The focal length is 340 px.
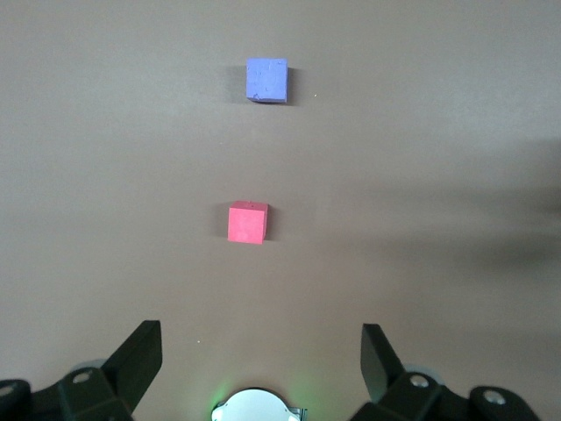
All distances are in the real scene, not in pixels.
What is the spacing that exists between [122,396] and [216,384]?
2.192 ft

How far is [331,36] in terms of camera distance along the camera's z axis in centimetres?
55.6

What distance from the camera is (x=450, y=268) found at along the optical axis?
0.63 meters

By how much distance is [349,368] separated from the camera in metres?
0.69

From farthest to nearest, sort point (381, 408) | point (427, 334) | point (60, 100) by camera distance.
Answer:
point (427, 334) → point (60, 100) → point (381, 408)

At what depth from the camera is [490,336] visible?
0.66 meters

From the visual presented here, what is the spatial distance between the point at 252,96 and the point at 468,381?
0.69 m

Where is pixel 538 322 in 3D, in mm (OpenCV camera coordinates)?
(492, 208, 648)

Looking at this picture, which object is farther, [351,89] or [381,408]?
[351,89]

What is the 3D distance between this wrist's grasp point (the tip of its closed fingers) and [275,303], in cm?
51.2

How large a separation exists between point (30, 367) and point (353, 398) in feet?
2.27

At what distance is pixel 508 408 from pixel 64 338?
827mm

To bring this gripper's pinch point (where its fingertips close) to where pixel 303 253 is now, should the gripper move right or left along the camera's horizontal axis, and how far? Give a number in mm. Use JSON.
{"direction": "right", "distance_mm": 49}

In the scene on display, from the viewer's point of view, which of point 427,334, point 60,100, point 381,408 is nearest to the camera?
point 381,408

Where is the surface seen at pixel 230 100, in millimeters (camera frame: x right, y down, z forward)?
(-92, -196, 585)

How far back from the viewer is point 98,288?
0.67 metres

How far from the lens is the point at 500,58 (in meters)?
0.55

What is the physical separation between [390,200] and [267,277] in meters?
0.27

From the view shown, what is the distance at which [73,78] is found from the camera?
0.59 meters

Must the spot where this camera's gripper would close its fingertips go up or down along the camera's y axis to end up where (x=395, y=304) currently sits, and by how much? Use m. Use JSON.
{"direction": "down", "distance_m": 0.112}

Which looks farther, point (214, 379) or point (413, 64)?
point (214, 379)

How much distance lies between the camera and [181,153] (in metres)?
0.61

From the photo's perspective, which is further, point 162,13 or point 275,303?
point 275,303

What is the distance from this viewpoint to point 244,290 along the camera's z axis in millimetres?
661

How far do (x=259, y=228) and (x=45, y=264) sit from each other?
1.474 feet

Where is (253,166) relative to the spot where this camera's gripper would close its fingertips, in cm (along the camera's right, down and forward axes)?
(-4.2, -14.8, 44.3)

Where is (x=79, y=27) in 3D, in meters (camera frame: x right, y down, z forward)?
(-0.345, -0.315, 0.569)
